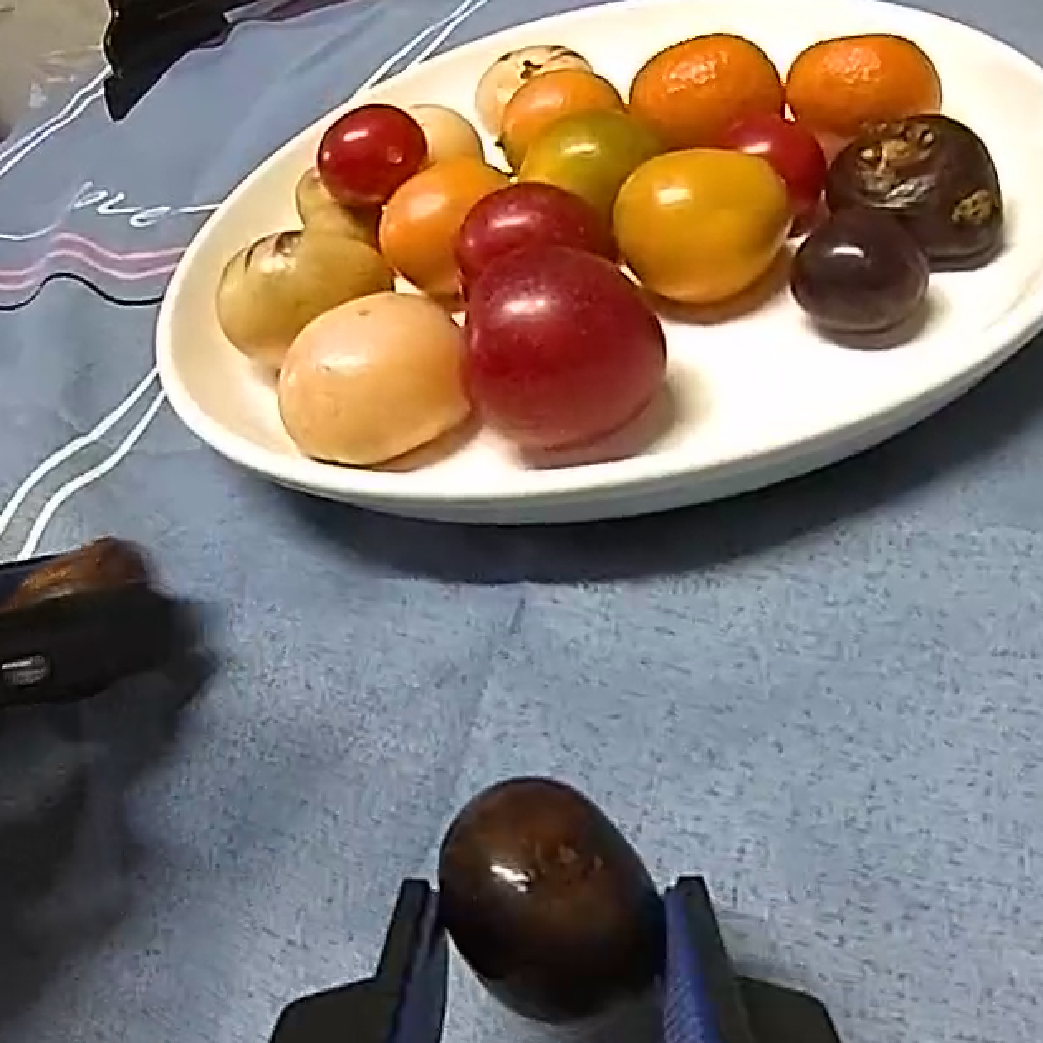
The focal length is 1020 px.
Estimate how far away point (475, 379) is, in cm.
20.1
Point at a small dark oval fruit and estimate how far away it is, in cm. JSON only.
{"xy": [548, 898], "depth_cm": 10.8}
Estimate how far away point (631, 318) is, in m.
0.193
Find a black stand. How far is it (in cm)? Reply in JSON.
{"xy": [161, 15], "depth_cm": 55.0}
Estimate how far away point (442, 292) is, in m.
0.260
